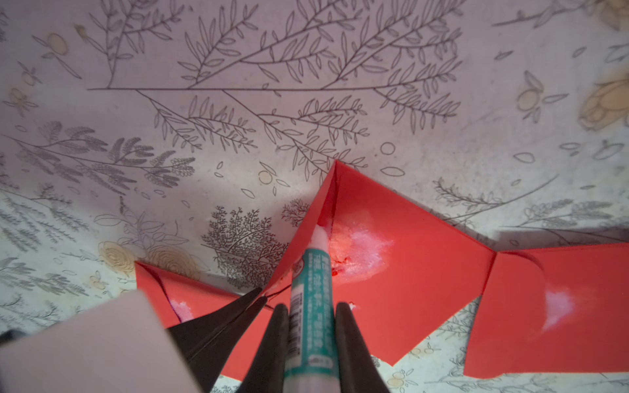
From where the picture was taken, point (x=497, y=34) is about 8.3 cm away.
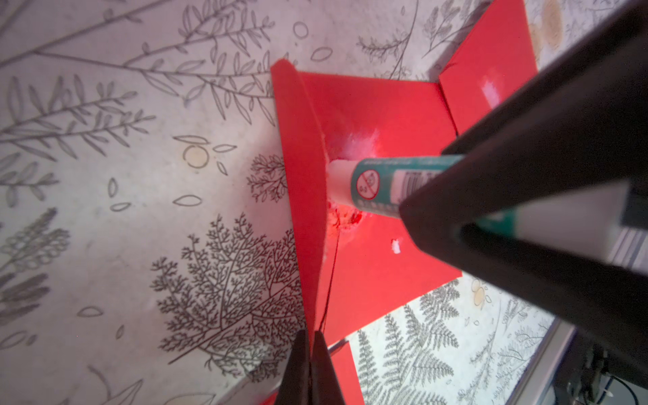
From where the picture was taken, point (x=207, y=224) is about 7.7 cm away.
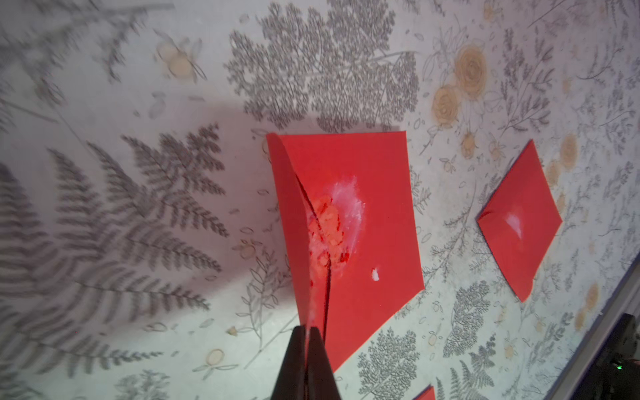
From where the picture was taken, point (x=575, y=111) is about 24.8 cm away.
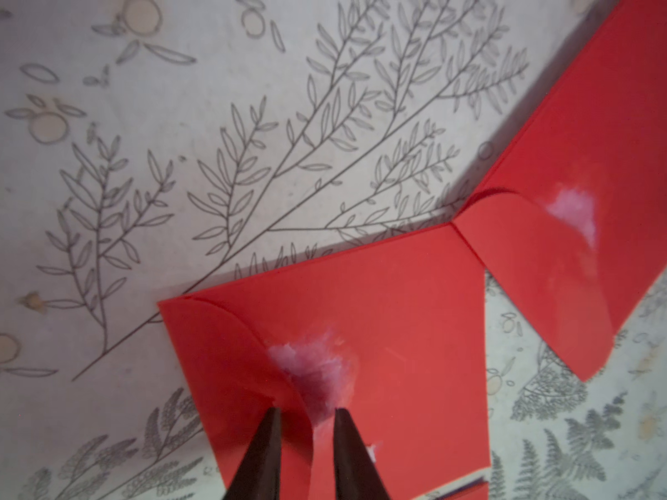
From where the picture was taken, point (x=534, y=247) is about 11.2 cm away.
